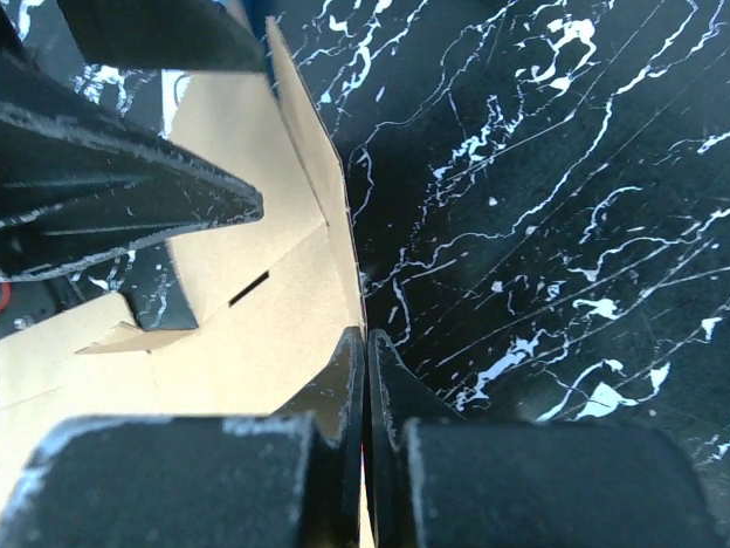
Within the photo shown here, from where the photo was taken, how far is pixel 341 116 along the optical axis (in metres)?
0.303

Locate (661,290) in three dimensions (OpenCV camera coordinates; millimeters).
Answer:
(149, 9, 226)

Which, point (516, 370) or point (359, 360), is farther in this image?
point (516, 370)

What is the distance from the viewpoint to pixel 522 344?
0.251 meters

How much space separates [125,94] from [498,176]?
1.043 feet

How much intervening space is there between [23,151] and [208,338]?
191 millimetres

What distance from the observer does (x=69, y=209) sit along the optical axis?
13.2cm

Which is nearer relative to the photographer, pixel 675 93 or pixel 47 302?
pixel 675 93

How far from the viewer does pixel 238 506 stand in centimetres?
3.0

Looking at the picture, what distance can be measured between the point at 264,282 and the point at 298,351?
4.4cm

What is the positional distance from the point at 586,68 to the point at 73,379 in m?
0.436

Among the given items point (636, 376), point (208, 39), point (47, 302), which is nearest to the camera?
point (208, 39)

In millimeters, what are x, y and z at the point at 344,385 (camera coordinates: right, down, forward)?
(-4, 23, 94)

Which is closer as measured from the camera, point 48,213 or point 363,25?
point 48,213

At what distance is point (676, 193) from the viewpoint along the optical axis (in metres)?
0.226

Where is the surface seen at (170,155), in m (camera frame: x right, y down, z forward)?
(-0.055, -0.034, 0.130)

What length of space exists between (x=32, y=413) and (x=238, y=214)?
0.372 meters

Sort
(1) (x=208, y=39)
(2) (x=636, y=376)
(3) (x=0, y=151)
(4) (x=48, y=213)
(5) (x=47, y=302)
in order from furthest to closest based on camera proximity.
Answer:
(5) (x=47, y=302) > (2) (x=636, y=376) > (1) (x=208, y=39) > (4) (x=48, y=213) > (3) (x=0, y=151)

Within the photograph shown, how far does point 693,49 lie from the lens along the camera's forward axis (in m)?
0.227

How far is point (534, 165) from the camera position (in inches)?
10.00

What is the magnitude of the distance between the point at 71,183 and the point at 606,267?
236mm

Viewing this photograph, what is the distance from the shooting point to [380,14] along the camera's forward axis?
11.66 inches

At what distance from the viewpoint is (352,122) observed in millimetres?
300
